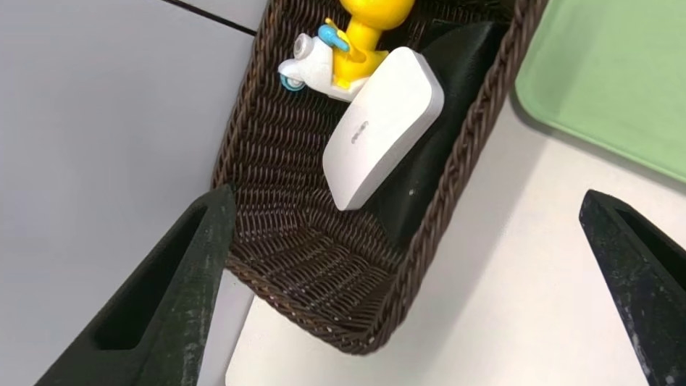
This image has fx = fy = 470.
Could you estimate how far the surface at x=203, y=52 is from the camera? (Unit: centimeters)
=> 35.4 centimetres
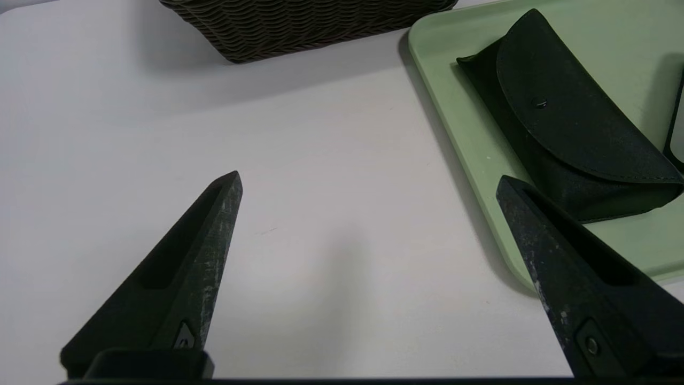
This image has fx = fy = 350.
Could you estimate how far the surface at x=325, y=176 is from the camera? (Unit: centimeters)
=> 26.5 centimetres
